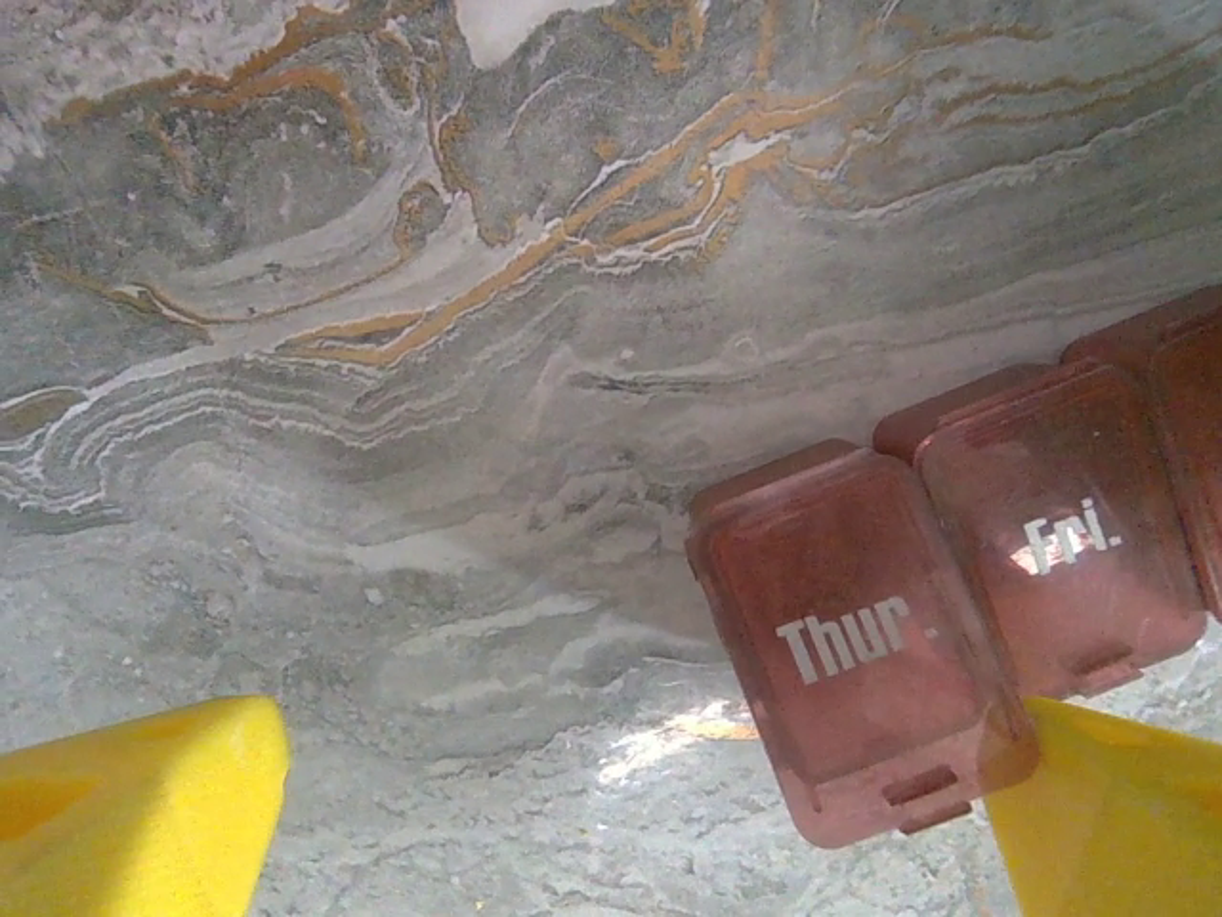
- width across the cap seen at (871,673): 3 centimeters.
- real length of the cap seen at (871,673): 5 centimeters.
- the cap seen at (871,673) range from camera: 9 centimeters.
